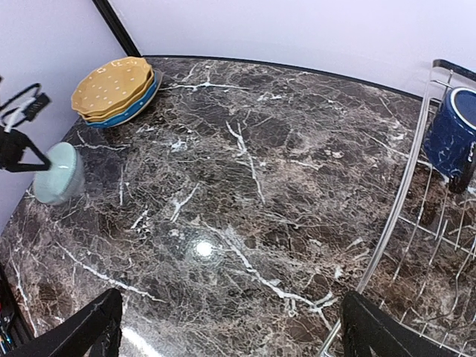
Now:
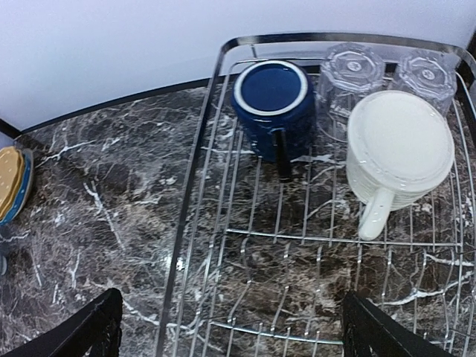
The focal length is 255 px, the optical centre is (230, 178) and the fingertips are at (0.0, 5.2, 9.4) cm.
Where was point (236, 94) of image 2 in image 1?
[452, 103]
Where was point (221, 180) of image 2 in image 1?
[387, 173]
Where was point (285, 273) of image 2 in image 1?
[425, 275]
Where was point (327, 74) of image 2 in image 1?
out of view
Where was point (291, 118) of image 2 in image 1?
out of view
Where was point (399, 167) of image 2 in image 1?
out of view
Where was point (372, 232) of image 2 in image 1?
out of view
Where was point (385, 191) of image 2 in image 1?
out of view
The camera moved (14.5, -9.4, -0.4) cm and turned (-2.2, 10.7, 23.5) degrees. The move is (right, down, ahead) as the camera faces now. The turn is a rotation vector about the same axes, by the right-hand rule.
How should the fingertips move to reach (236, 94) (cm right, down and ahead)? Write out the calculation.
Match in image 1: (452, 103)
Lens distortion: too large to triangulate
Depth by eye ≈ 23.7 cm
Right of the camera ≈ 0.5 cm
Down from the camera ≈ -8.1 cm
From the fingertips = (right, down, depth) - fingertips = (0.5, -8.1, 23.7) - (0.0, 5.2, 9.4) = (0.5, -13.3, 14.3) cm
Between the fingers? no
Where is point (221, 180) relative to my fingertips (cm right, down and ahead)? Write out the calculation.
Match in image 1: (387, 173)
Lens distortion: too large to triangulate
Depth by eye ≈ 33.8 cm
Right of the camera = (x - centre x) × depth / focal length = (221 - 230) × 33.8 / 255 = -1.2 cm
Down from the camera = (y - centre y) × depth / focal length = (180 - 178) × 33.8 / 255 = 0.3 cm
From the fingertips = (right, down, depth) - fingertips = (-1.2, 0.3, 33.8) - (0.0, 5.2, 9.4) = (-1.2, -4.9, 24.4) cm
Between the fingers? no
